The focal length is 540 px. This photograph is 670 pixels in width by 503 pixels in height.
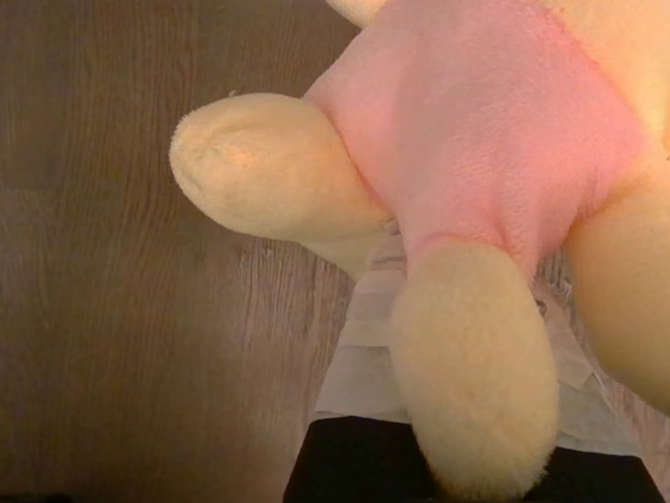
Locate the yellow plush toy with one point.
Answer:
[527, 133]

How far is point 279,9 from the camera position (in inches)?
22.14

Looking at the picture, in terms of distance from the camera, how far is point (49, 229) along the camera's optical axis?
589 mm

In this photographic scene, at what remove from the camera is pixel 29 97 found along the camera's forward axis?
586 mm

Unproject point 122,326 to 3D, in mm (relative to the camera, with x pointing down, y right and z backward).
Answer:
(79, -219, -586)

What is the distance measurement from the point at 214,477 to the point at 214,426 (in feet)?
0.181

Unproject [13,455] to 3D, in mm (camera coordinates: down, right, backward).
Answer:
(216, -336, -600)

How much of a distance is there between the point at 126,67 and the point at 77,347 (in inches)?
11.50

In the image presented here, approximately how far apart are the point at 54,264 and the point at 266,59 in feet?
0.997

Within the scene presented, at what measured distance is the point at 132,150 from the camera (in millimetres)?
579

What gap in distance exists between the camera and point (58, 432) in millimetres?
595

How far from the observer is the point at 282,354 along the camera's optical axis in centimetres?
57.5

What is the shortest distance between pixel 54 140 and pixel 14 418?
0.959ft

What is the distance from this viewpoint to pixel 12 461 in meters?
0.600

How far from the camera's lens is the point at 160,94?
1.887ft
